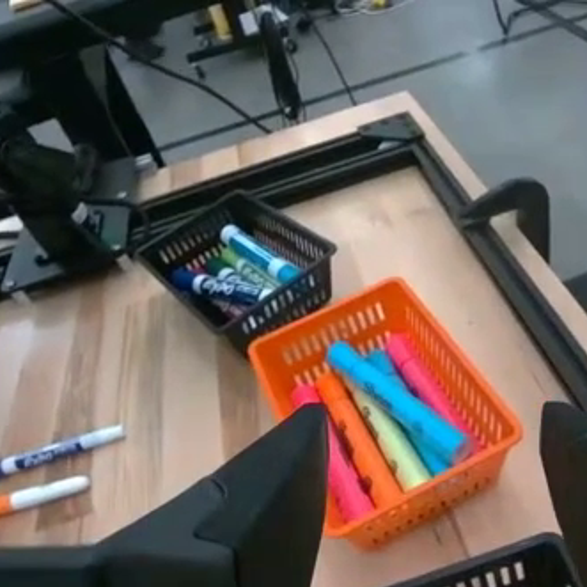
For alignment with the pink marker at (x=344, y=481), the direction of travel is left.
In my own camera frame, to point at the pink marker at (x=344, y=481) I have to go down.
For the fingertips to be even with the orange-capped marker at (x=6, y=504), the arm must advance 21.9 cm.
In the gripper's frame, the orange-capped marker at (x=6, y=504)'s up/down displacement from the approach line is 19.5 cm down.
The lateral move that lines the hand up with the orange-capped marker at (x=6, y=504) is 26.3 cm to the left.
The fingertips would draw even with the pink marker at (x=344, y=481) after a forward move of 18.3 cm.
